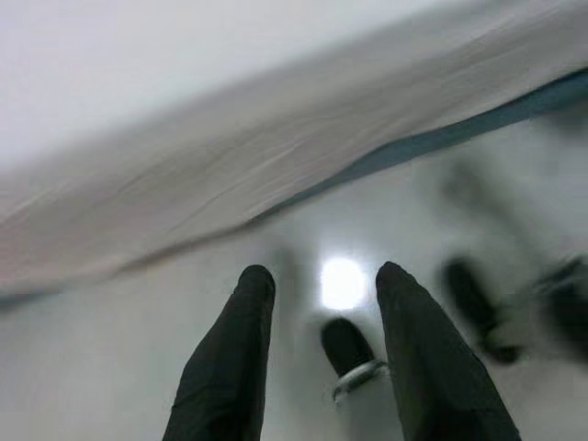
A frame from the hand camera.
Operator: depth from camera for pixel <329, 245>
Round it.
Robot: ~65 cm
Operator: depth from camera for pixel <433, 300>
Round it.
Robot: ~8 cm
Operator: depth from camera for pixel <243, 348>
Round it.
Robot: ~7 cm
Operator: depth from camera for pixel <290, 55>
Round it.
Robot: ~21 cm
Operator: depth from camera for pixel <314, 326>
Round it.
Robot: ~63 cm
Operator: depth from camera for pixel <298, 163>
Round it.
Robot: ~30 cm
